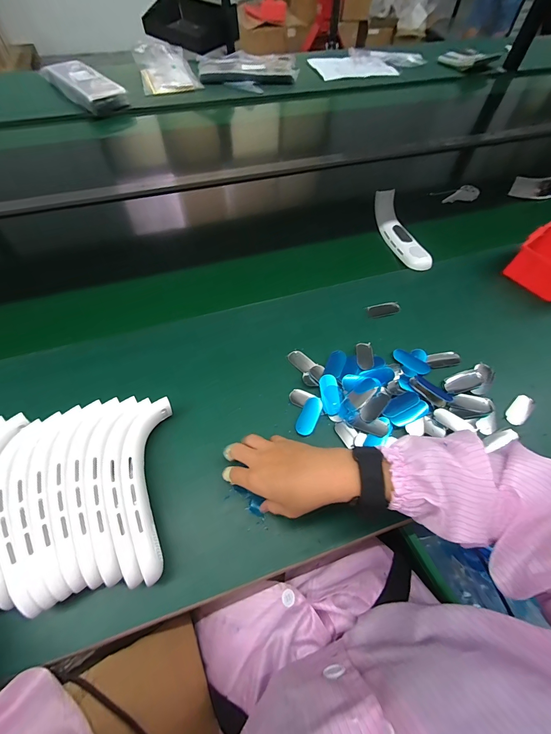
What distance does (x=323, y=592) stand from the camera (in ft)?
1.304

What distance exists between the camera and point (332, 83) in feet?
3.455

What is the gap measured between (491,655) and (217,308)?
2.377 feet

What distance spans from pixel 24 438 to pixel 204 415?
0.701 feet

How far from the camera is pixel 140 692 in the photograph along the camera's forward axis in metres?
0.363

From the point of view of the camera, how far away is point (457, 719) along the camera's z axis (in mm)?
193

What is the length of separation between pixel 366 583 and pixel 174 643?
0.861 feet

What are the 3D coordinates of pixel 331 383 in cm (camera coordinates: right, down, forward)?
(8.2, 2.4, 45.8)

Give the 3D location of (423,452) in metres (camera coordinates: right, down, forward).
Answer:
(0.136, 0.078, 0.290)

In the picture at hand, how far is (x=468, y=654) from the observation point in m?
0.224

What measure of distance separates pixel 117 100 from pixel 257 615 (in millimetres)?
1235

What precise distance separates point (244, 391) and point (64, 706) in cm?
35.5

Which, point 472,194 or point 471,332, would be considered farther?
point 472,194

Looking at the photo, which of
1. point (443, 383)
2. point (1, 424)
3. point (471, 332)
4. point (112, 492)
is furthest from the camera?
point (471, 332)

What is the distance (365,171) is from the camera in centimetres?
178.1

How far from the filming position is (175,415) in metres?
0.442

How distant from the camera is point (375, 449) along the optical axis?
309 mm

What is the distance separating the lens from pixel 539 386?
49.0 centimetres

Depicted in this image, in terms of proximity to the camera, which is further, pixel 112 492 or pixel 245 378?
pixel 245 378

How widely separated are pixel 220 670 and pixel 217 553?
169 mm

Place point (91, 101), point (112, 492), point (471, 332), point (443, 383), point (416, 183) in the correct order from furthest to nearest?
point (416, 183), point (91, 101), point (471, 332), point (443, 383), point (112, 492)

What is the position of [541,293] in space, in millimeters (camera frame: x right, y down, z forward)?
(473, -131, 560)

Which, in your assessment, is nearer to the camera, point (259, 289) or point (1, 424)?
point (1, 424)
